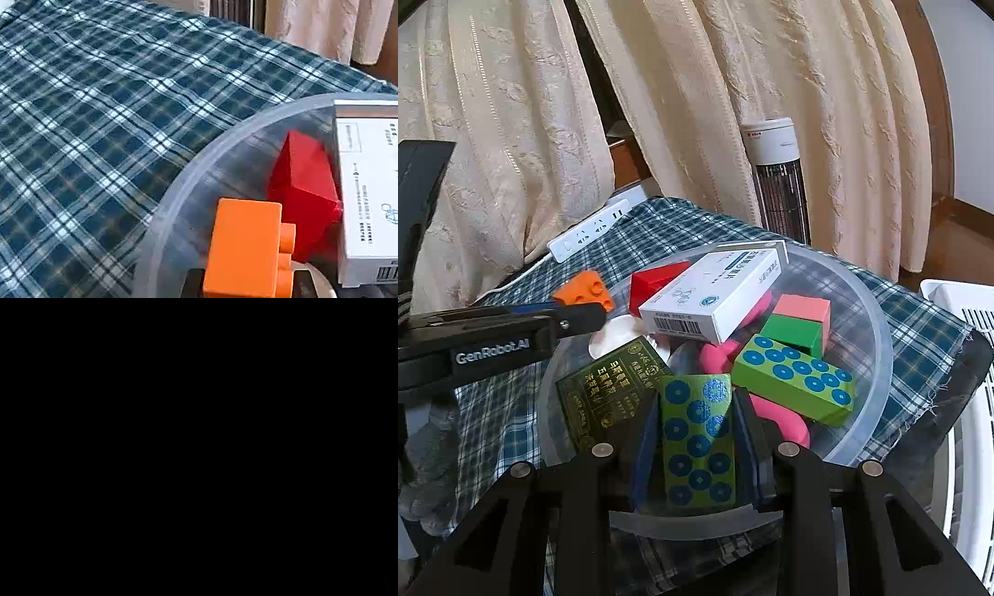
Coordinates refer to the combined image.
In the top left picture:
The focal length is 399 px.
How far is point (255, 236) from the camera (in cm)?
11.0
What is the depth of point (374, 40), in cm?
138.1
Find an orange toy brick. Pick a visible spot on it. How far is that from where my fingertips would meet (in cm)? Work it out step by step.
Where the fingertips would meet: pixel (245, 280), depth ≈ 13.1 cm
Orange toy brick: pixel (248, 263), depth ≈ 10.5 cm
Ahead = object depth − fingertip depth = 10.5 − 13.1 = -2.6 cm
Right of the fingertips ≈ 0.1 cm
Down from the fingertips ≈ -1.2 cm
Total distance = √(ahead² + right² + down²) = √((-2.6)² + 0.1² + (-1.2)²) = 2.9 cm
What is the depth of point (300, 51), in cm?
29.4
